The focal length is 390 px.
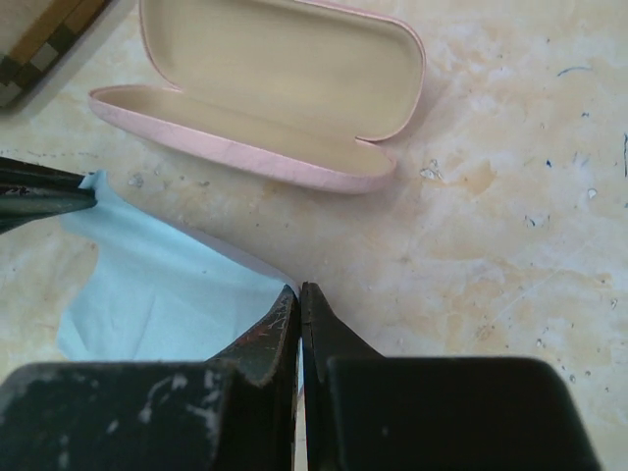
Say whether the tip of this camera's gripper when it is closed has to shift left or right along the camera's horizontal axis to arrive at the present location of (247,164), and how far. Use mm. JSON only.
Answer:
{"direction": "left", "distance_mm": 26}

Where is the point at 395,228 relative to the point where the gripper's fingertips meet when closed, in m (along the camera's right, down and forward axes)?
(0.048, -0.026, 0.057)

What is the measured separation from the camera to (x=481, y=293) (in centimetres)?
19.4

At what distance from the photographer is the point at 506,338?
18.8cm

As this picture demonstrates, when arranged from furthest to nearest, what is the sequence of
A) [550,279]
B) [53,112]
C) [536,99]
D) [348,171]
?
[53,112]
[536,99]
[550,279]
[348,171]

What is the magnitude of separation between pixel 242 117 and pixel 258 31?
0.149ft

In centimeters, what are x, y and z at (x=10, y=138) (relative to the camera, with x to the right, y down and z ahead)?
(-19.7, -6.5, 24.6)

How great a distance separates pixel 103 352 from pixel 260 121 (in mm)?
155

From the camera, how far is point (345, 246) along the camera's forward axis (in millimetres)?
207

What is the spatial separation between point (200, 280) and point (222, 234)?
0.117 feet

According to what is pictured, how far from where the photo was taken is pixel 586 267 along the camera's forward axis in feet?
0.626

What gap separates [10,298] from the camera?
223 mm

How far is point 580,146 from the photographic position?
8.04 inches

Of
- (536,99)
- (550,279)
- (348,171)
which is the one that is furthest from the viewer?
(536,99)

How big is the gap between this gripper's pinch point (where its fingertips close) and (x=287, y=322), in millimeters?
47

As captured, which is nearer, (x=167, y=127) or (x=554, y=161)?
(x=167, y=127)

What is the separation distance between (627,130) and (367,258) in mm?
155

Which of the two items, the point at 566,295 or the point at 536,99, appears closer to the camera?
the point at 566,295

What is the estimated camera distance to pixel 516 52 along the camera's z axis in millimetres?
220

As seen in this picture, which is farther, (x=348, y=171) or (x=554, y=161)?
(x=554, y=161)

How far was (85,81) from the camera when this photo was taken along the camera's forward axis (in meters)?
0.249

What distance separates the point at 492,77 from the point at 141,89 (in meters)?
0.203

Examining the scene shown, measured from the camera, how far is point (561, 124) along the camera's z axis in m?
0.208

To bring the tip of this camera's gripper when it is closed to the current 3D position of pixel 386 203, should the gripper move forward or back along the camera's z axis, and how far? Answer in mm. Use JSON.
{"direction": "forward", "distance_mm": 60}

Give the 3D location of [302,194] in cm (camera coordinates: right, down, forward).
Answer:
(-0.6, -2.5, 21.6)

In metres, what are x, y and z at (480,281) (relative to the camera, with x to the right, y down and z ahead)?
(0.085, 0.022, 0.195)

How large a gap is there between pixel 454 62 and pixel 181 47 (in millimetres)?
162
